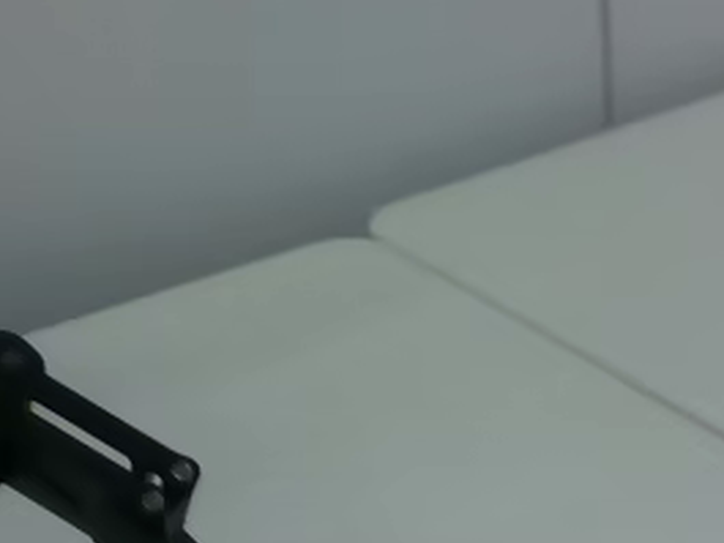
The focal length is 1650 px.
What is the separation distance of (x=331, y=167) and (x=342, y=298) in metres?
0.15

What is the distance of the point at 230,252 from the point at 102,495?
52.5cm

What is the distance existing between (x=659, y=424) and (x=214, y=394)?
7.35 inches

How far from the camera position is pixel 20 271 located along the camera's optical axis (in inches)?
33.35

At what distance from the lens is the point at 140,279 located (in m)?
0.88

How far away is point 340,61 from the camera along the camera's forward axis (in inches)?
34.64

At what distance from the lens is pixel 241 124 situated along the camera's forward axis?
0.87 m

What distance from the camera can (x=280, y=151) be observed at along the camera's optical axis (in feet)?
2.90

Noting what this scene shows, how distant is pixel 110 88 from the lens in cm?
83.3

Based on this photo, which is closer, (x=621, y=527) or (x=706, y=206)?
(x=621, y=527)

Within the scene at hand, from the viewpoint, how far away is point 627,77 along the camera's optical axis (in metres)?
0.96

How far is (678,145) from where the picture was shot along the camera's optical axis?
0.89 meters

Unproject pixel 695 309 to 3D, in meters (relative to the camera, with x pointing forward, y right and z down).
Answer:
(0.711, 0.141, 0.017)

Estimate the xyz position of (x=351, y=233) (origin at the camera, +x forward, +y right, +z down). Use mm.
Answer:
(917, -6, -21)

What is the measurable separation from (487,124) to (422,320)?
22.7 centimetres

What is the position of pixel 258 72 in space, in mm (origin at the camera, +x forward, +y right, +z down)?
(862, -54, -104)

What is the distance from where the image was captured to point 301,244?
907 mm

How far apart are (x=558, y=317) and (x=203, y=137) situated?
0.781 ft

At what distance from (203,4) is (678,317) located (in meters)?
0.29
